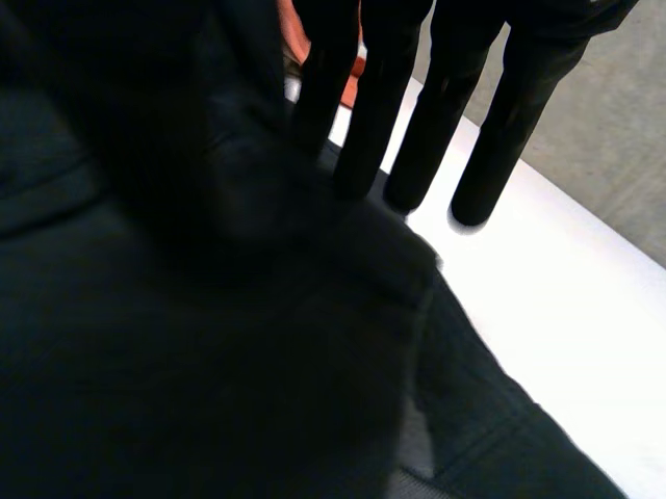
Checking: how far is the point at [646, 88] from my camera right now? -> 48.4 centimeters
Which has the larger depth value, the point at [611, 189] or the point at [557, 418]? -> the point at [611, 189]
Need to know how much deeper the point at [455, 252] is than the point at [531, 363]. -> 6.4 centimeters
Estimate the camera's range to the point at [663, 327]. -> 33.3 centimeters
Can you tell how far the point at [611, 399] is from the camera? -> 22.5 centimeters
